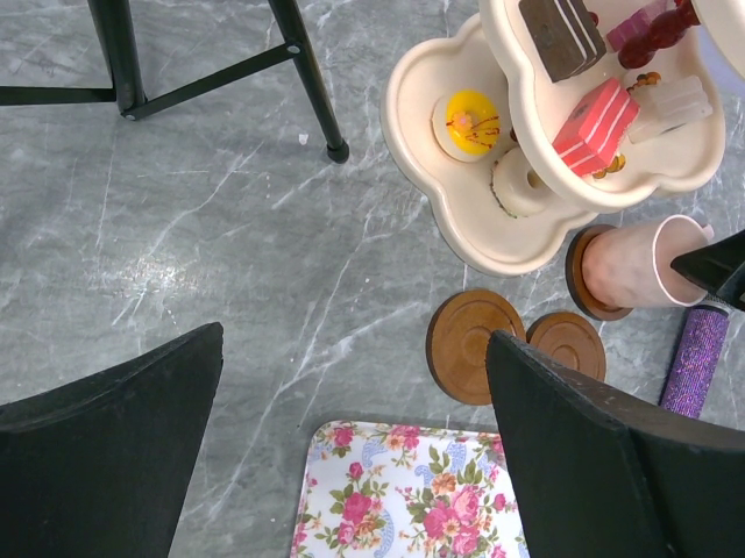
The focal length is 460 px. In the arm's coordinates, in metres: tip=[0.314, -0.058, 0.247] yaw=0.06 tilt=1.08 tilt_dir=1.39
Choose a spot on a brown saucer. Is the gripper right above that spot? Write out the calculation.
Brown saucer: at (463, 322)
Spot straight below the gripper: (244, 342)
Gap right in the image ≈ 0.200 m
Gap up in the image ≈ 0.022 m
Image right, in the arm's axes = (cos(yaw), sin(yaw)) = (cos(0.06), sin(0.06)) = (0.998, 0.060)
Image up, in the arm's axes = (-sin(yaw), cos(yaw)) = (-0.060, 0.998)
Move = gap right · image right + gap up · image up = 0.200 · (0.998, 0.060) + 0.022 · (-0.060, 0.998) = (0.198, 0.034) m
New position = tip + move = (0.314, -0.058) + (0.198, 0.034) = (0.512, -0.024) m
Distance to move = √(0.198² + 0.034²) = 0.201 m
Lined up (within 0.02 m)? 0.201 ≥ 0.02, so no
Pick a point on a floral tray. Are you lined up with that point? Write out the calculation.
Floral tray: at (391, 491)
Spot straight below the gripper: (244, 342)
Gap right in the image ≈ 0.131 m
Gap up in the image ≈ -0.126 m
Image right, in the arm's axes = (cos(yaw), sin(yaw)) = (cos(0.06), sin(0.06)) = (0.998, 0.060)
Image up, in the arm's axes = (-sin(yaw), cos(yaw)) = (-0.060, 0.998)
Move = gap right · image right + gap up · image up = 0.131 · (0.998, 0.060) + (-0.126) · (-0.060, 0.998) = (0.138, -0.118) m
New position = tip + move = (0.314, -0.058) + (0.138, -0.118) = (0.452, -0.176) m
Distance to move = √(0.138² + (-0.118)²) = 0.182 m
Lined up (within 0.02 m)? 0.182 ≥ 0.02, so no
